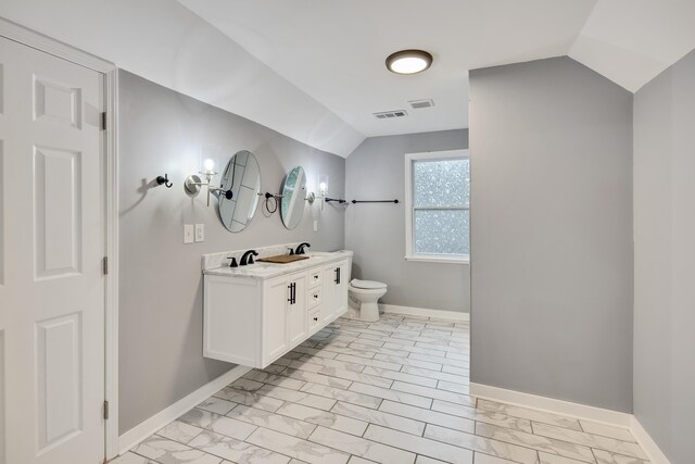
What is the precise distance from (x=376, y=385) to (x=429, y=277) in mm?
2057

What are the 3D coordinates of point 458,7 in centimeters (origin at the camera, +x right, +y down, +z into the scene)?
(61, -122, 182)

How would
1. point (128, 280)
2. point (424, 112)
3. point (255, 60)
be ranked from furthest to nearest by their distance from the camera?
point (424, 112) > point (255, 60) > point (128, 280)

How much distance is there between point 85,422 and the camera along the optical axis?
1717 mm

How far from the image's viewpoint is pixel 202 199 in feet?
7.97

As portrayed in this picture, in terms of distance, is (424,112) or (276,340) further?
(424,112)

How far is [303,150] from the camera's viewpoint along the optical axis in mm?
3783

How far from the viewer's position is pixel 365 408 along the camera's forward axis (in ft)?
7.66

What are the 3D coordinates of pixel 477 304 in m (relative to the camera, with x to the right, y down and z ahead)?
(0.97, 0.54, 2.50)

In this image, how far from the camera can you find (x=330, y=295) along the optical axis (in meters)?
3.33

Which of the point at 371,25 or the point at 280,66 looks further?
the point at 280,66

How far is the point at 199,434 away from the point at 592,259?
108 inches

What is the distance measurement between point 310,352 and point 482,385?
159 centimetres

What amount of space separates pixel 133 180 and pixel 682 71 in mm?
2911

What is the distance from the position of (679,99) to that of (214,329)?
3026 millimetres

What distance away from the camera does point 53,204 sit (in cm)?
157

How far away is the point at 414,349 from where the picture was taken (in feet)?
11.0

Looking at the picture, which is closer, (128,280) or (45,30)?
(45,30)

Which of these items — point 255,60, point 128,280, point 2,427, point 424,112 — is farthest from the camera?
point 424,112

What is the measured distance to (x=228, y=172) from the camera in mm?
2660

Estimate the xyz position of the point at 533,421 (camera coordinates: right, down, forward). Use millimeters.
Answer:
(1225, 1243, 2195)

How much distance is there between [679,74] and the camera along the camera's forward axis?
64.0 inches

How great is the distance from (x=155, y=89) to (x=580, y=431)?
133 inches
